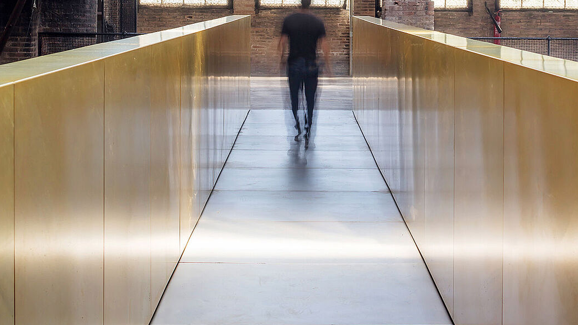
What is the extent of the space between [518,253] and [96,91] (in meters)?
1.46

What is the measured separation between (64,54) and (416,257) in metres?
2.72

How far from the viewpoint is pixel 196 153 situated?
542 centimetres

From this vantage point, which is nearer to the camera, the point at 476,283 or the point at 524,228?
the point at 524,228

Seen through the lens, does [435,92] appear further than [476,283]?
Yes

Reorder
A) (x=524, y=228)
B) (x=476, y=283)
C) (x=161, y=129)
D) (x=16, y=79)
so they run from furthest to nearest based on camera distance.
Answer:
(x=161, y=129) → (x=476, y=283) → (x=524, y=228) → (x=16, y=79)

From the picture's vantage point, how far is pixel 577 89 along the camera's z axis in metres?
1.99

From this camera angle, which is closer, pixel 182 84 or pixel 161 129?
pixel 161 129

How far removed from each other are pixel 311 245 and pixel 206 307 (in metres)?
1.22

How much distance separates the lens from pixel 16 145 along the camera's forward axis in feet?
5.85

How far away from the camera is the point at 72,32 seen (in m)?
13.7

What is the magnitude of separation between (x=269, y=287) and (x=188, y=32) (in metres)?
1.84

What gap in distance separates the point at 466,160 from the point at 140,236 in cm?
143

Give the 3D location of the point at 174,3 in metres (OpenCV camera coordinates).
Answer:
(-2.97, -4.14, 20.82)

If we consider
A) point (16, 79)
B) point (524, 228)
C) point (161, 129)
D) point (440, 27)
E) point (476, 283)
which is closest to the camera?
point (16, 79)

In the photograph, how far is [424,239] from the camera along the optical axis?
4.72m

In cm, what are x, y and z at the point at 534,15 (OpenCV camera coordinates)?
(676, -404, 2185)

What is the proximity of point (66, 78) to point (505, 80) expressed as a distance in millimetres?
1457

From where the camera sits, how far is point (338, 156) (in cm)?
822

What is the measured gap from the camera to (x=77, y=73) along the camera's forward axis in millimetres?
2308

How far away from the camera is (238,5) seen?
67.6 ft

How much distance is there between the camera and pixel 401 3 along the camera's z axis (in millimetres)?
14390

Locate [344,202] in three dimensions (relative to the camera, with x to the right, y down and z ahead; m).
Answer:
(0.44, 0.31, 6.31)
